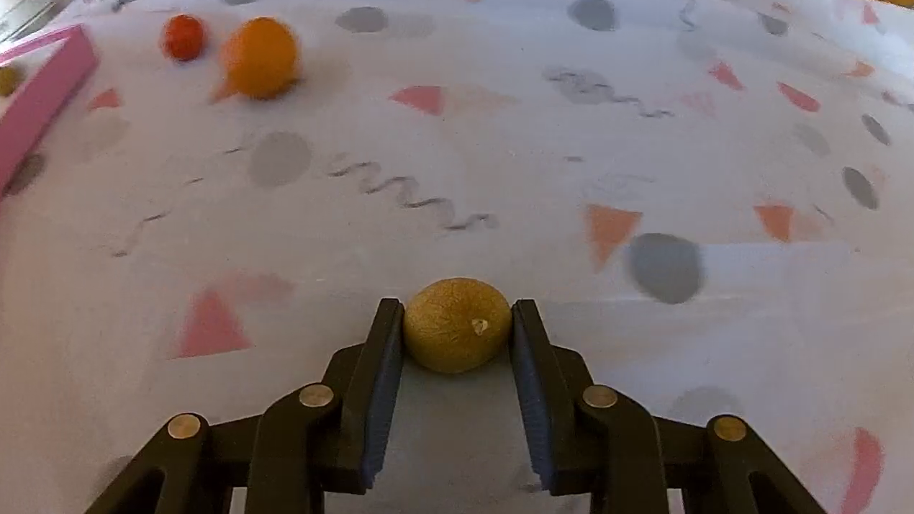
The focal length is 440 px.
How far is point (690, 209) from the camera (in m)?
0.160
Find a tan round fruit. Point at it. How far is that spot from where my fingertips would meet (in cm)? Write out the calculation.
Where the fingertips would meet: pixel (458, 314), depth ≈ 12.9 cm
Tan round fruit: pixel (458, 325), depth ≈ 10.7 cm
Forward = object depth − fingertip depth = 10.7 − 12.9 = -2.2 cm
Right of the fingertips ≈ 0.0 cm
Down from the fingertips ≈ -0.3 cm
Straight-line distance = √(forward² + right² + down²) = √((-2.2)² + 0.0² + (-0.3)²) = 2.2 cm
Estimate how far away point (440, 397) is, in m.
0.111
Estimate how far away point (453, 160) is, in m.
0.172
